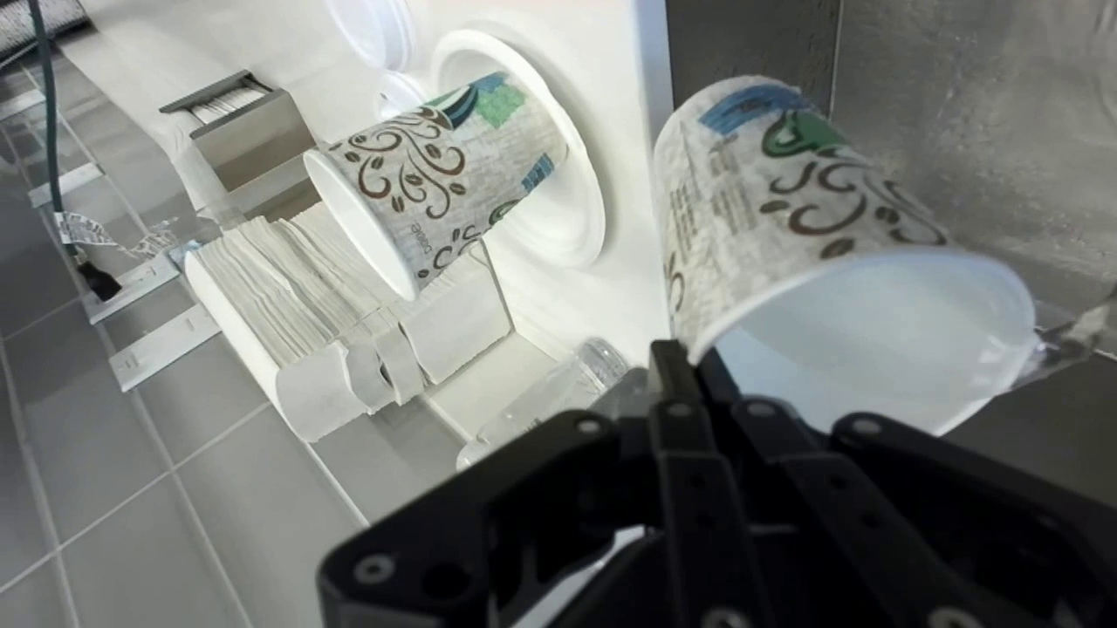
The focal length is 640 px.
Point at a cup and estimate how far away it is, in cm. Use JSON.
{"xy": [421, 181], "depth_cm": 29.3}
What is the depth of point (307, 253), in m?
0.582
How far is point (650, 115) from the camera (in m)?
0.289
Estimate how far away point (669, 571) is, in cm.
7.7
